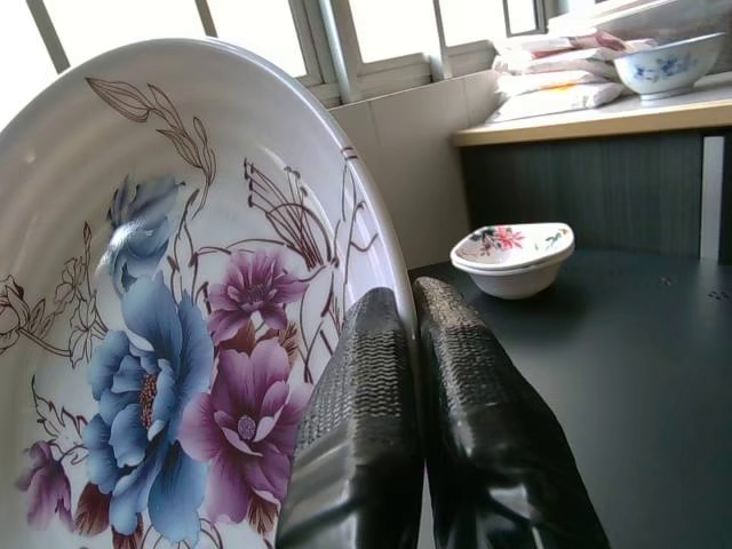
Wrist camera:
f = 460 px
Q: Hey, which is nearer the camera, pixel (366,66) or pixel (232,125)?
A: pixel (232,125)
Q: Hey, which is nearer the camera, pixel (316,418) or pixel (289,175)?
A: pixel (316,418)
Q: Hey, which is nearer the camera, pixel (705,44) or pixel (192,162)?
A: pixel (192,162)
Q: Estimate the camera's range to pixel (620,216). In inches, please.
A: 24.5
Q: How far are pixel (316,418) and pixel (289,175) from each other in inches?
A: 3.1
